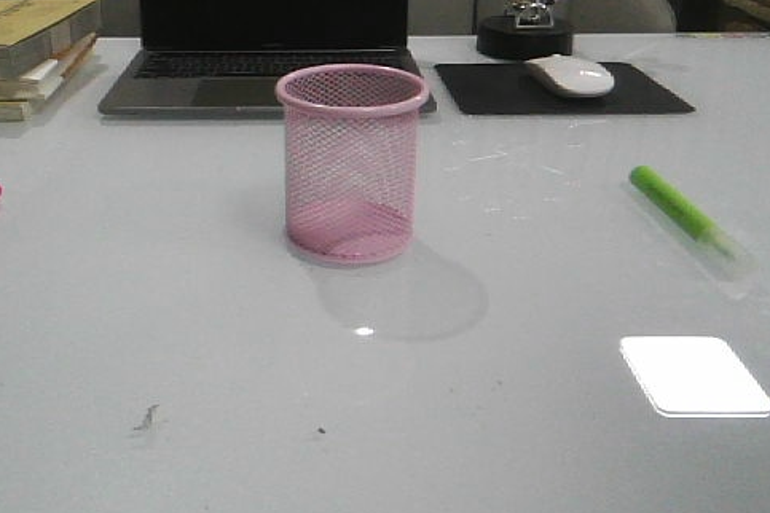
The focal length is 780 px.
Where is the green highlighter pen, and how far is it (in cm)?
(648, 182), 53.5 cm
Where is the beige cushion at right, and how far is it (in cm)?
(750, 7), 164.3 cm
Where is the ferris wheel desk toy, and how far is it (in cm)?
(528, 32), 86.8 cm
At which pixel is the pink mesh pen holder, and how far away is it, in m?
(351, 129), 0.427 m
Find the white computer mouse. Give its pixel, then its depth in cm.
(571, 75), 73.3 cm
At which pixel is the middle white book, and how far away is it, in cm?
(40, 82), 70.5 cm
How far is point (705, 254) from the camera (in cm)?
46.5
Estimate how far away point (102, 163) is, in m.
0.615
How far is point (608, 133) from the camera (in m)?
0.672
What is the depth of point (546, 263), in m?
0.469
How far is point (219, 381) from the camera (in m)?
0.371
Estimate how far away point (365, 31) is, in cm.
87.9
